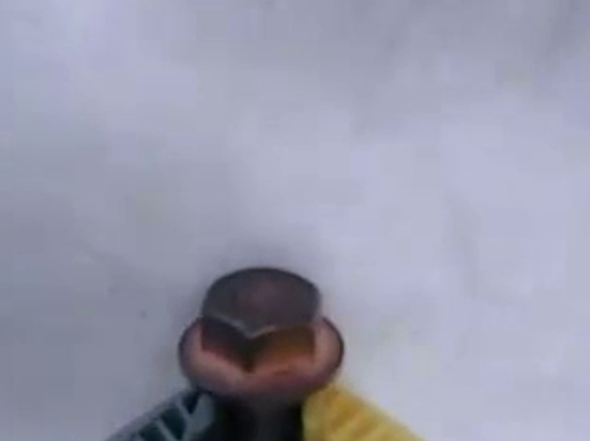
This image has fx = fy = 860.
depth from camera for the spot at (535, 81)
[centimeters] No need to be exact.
The camera is 11 cm from the spot at (535, 81).
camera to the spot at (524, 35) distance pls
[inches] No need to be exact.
Approximately 4 in.
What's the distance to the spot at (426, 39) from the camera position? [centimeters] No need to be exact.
Roughly 10 cm.
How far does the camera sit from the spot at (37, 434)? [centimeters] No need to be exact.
12 cm or so.
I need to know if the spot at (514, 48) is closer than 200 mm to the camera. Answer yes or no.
yes
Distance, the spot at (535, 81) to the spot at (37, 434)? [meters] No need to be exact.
Roughly 0.08 m.
